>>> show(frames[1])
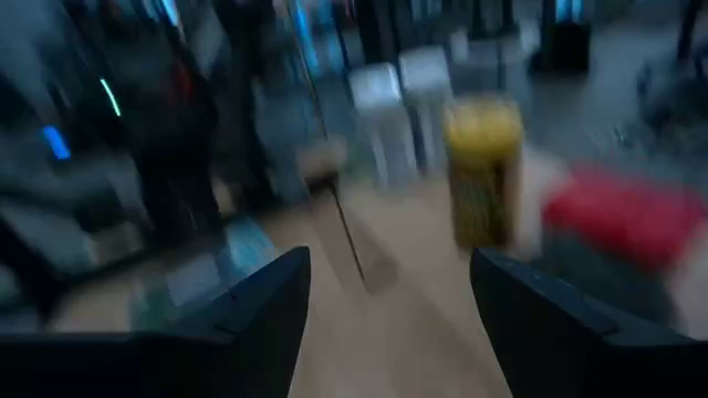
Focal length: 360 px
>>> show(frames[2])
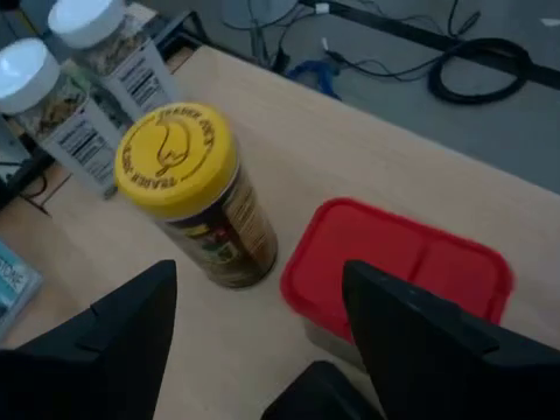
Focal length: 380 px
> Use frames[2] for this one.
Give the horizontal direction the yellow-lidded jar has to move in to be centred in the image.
Right.
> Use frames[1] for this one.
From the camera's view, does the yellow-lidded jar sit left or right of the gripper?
Right.
